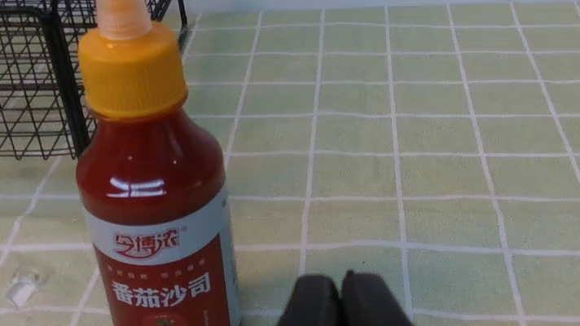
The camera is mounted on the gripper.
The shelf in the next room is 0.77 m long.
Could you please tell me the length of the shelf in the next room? The shelf in the next room is 0.77 m long.
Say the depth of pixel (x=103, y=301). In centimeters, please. 35
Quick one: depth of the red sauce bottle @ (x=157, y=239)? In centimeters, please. 26
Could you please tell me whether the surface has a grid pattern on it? Yes, the surface has a grid pattern of light lines.
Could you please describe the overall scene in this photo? A red bottle with an orange-yellow cap and a label with Chinese writing stands on the left, on a pale surface with a grid of light lines. Part of a black wire mesh object is visible behind it at the upper left. The dark tips of a gripper show at the bottom edge, and the rest of the surface is mostly clear.
